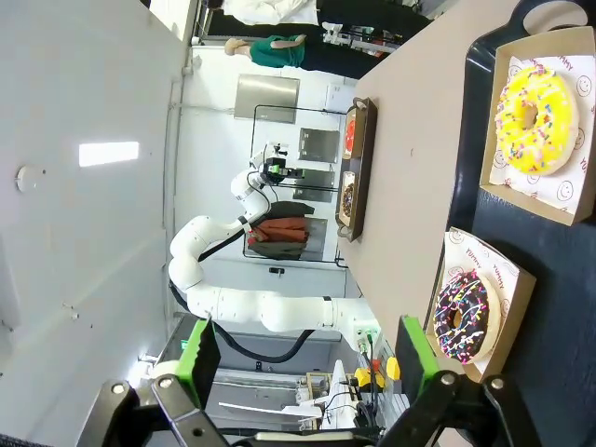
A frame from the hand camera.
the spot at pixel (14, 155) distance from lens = 4.4 ft
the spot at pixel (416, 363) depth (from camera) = 0.3 ft
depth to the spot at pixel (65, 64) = 5.3 ft
